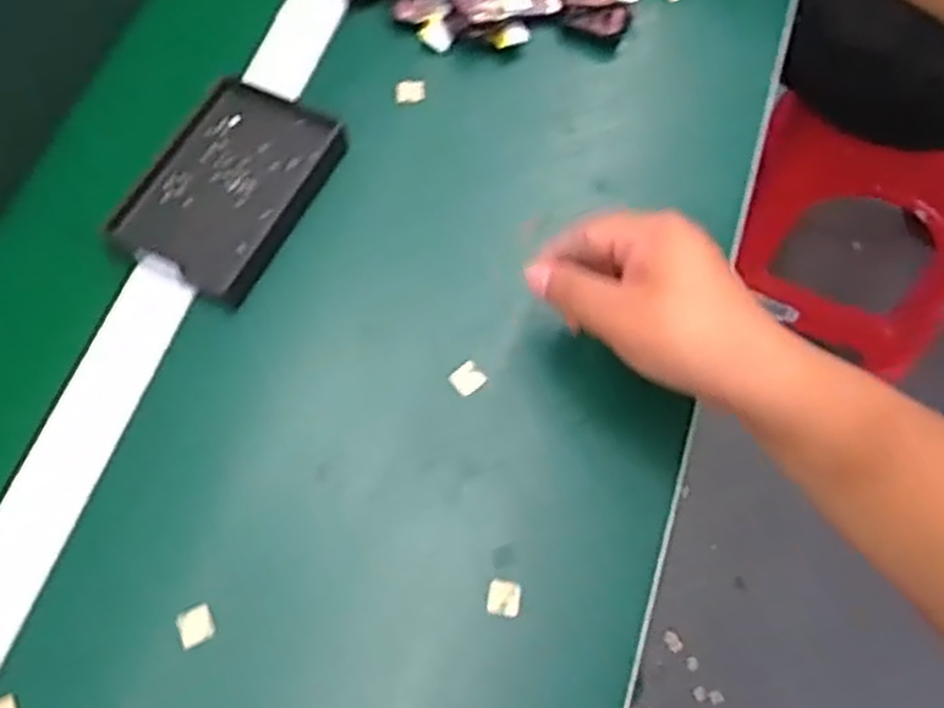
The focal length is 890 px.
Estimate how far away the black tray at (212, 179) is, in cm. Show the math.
Opposite edges: (300, 103), (179, 278)
Physical size ~ 13.2 cm
Size in pixels = sqrt((300 - 179)**2 + (278 - 103)**2) = 213 px
Depth = focal length * physical size / size in pixels = 890 * 13.2 / 213 = 55.2 cm
